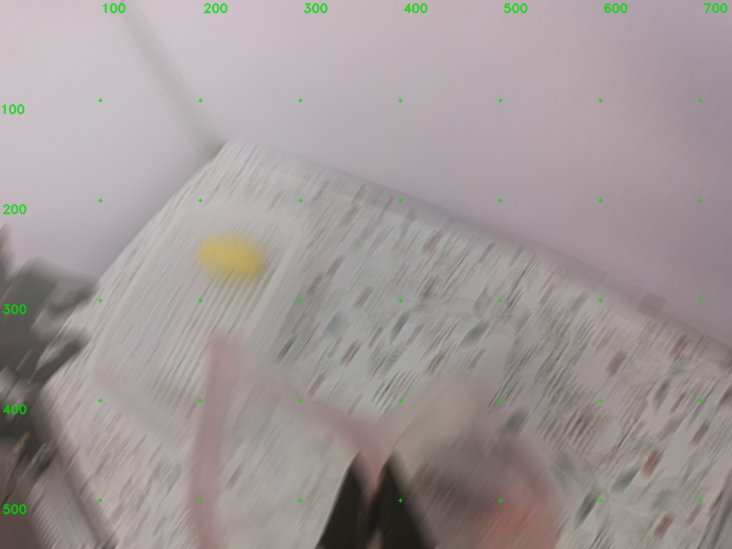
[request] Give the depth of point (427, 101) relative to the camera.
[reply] Approx. 16.6 in
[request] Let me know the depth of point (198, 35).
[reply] Approx. 22.3 in
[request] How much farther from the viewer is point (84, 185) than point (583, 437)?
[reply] Approx. 13.2 in
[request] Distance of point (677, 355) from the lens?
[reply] Approx. 14.2 in
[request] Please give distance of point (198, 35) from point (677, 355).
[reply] Approx. 34.7 in
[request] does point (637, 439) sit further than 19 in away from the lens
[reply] No
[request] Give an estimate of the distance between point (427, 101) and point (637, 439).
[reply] Approx. 17.9 in
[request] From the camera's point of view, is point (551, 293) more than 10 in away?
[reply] Yes
